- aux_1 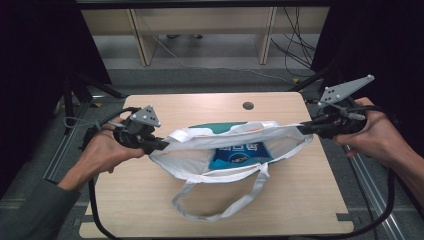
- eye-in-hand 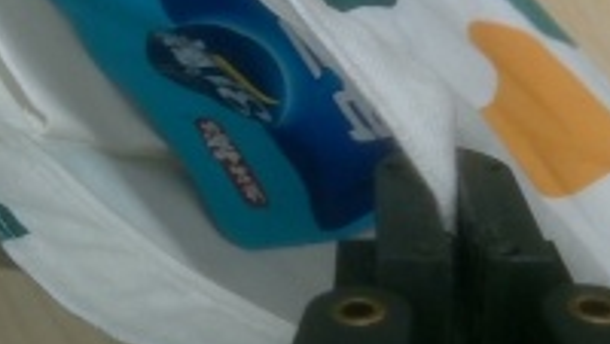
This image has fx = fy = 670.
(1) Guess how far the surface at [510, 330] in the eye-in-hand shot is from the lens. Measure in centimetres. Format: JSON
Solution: {"answer_cm": 7.5}
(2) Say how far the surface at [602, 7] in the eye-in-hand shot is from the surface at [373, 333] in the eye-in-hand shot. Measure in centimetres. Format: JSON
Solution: {"answer_cm": 45.5}
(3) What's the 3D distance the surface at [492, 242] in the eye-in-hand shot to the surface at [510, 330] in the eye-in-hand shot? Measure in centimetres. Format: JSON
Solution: {"answer_cm": 1.0}
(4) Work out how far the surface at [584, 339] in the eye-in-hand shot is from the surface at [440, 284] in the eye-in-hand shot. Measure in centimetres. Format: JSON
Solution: {"answer_cm": 1.9}
